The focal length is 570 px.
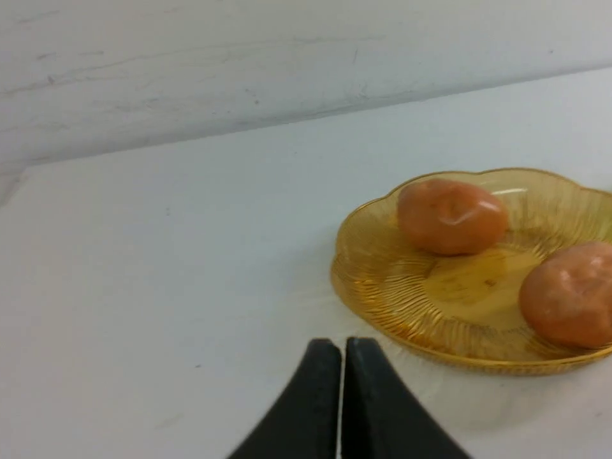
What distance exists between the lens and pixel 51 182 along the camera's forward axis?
75.1cm

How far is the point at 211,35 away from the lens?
0.743m

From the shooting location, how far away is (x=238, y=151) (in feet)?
2.439

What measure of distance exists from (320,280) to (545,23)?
20.38 inches

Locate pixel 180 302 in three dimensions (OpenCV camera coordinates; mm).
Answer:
(-109, 63, 504)

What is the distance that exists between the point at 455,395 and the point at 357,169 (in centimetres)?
33.5

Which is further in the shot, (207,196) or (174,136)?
(174,136)

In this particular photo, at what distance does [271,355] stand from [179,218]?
24.5cm

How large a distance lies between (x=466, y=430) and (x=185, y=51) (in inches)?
23.29

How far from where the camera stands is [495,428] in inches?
13.66

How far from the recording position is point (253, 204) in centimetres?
62.3

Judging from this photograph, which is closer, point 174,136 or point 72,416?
point 72,416

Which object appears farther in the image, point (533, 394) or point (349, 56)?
point (349, 56)

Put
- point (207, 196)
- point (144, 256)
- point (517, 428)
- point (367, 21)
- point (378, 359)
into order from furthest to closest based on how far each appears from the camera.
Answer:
point (367, 21)
point (207, 196)
point (144, 256)
point (517, 428)
point (378, 359)

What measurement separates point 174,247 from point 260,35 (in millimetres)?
324

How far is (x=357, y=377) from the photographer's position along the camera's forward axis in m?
0.096

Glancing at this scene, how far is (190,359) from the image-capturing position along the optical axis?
445 mm

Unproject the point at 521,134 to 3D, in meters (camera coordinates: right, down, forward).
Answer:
(0.251, -0.111, 0.664)

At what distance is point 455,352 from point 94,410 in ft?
0.851

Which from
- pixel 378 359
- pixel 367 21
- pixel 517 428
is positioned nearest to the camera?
pixel 378 359

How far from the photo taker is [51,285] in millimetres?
558

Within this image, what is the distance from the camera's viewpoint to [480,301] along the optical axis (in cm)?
43.7

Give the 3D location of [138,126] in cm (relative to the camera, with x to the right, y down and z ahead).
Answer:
(-23.0, -14.1, 80.5)
